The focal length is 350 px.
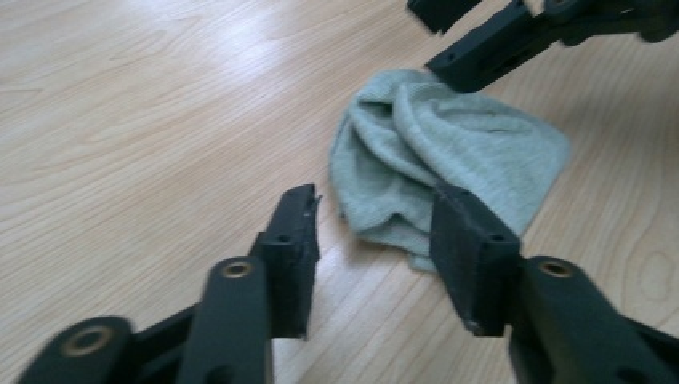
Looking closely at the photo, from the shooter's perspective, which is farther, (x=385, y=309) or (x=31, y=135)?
(x=31, y=135)

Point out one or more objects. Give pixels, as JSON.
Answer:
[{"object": "cloth", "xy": [449, 152]}]

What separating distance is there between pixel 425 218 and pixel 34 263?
15.2cm

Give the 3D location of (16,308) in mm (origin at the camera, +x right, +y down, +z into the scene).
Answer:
(-116, 42, 124)

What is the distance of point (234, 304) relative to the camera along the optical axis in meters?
0.061

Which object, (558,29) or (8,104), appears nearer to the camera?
(558,29)

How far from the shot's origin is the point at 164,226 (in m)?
0.144

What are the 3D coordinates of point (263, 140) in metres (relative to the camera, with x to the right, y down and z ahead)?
(-0.038, -0.026, 0.171)

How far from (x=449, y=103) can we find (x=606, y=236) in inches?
3.54

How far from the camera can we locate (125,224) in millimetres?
144

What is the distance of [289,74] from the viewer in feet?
0.649

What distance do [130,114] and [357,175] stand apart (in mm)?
124

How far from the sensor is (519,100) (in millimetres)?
195

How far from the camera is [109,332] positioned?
58 millimetres

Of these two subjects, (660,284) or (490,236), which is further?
(660,284)

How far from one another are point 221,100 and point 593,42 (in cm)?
24.0

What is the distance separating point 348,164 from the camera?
0.472 ft

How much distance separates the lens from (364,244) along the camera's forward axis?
0.474 ft
